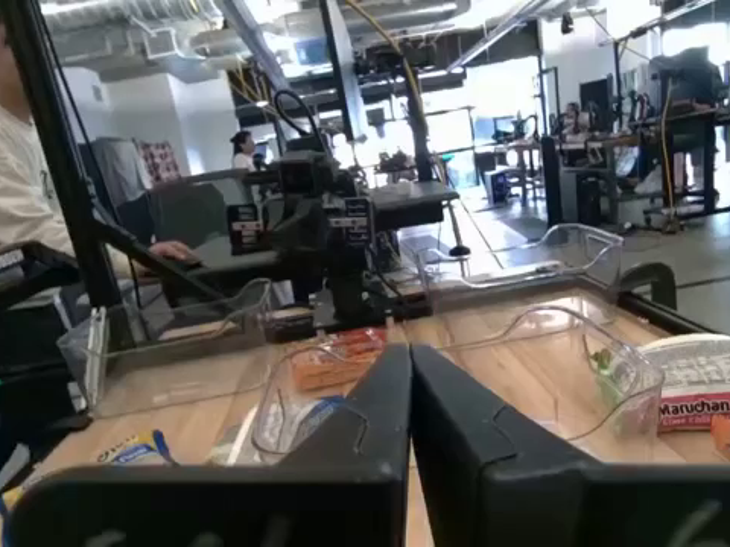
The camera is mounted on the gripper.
depth of the spot at pixel (475,470)
[centimetres] A rough figure will do. Tell me briefly. -> I'd estimate 6 centimetres.
Can you estimate how far the spot at pixel (297,64) is from the spot at pixel (245,415) in centimetres? A rough figure will do. Tell me briefly. -> My estimate is 475 centimetres.
Say which is nearer to the lens: the spot at pixel (245,415) or the spot at pixel (297,64). Tell me briefly. -> The spot at pixel (245,415) is nearer.
Let me know the depth of the spot at pixel (184,208). [centimetres] A rough figure will do. Tell me briefly. -> The spot at pixel (184,208) sits about 232 centimetres away.
The spot at pixel (530,371) is how far from the spot at pixel (184,208) in centimetres? A rough figure will do. Tell me briefly. -> Best guess: 210 centimetres.
